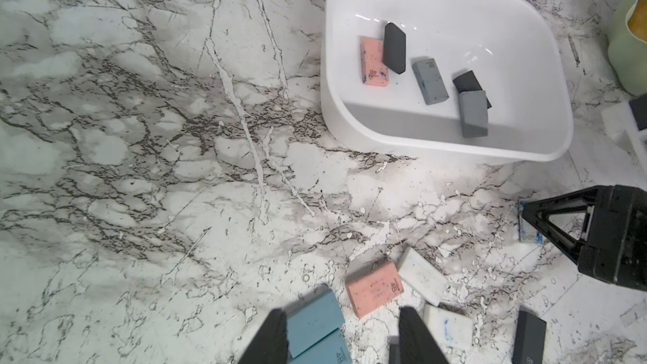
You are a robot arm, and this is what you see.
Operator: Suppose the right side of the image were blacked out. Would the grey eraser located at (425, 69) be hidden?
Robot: yes
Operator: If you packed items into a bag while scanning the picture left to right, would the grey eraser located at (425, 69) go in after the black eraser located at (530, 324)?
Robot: no
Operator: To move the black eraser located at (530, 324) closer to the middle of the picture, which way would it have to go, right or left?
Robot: left
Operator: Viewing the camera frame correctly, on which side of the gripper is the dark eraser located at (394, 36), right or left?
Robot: right
